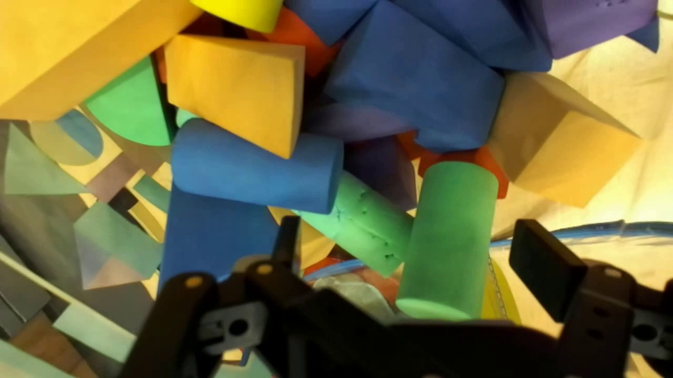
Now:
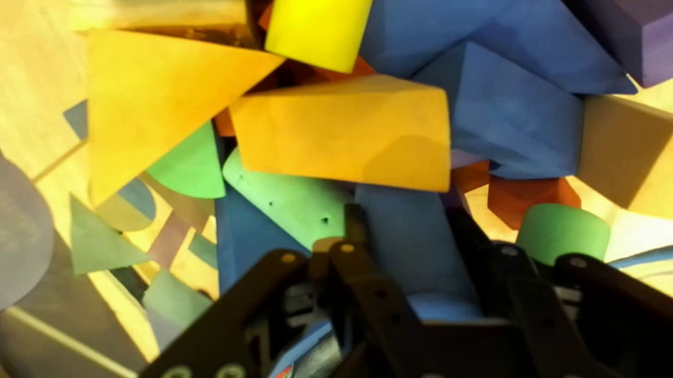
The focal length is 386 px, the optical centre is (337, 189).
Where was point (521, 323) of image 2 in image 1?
on the gripper
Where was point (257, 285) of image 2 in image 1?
on the gripper
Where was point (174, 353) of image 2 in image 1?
on the gripper
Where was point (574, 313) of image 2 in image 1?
on the gripper
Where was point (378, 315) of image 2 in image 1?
on the gripper
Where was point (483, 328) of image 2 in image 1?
on the gripper
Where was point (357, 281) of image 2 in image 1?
on the gripper
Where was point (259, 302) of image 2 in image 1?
on the gripper
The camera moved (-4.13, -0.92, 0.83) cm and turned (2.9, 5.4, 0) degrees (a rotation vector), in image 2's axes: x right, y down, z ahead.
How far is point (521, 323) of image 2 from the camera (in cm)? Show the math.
In image 1: it moves with the camera, so can't triangulate
Estimated depth ≈ 8.6 cm
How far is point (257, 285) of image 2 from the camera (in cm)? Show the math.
In image 1: it moves with the camera, so can't triangulate
Estimated depth ≈ 10.5 cm
